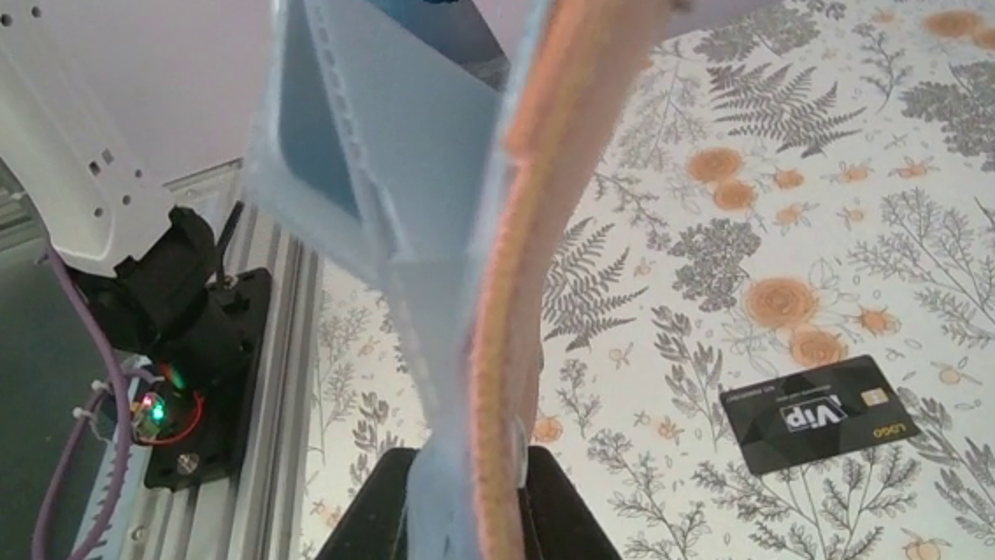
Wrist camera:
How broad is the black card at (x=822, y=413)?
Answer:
4.8 centimeters
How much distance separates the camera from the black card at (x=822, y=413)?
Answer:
40.0 centimeters
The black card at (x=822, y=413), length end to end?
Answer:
8.5 centimeters
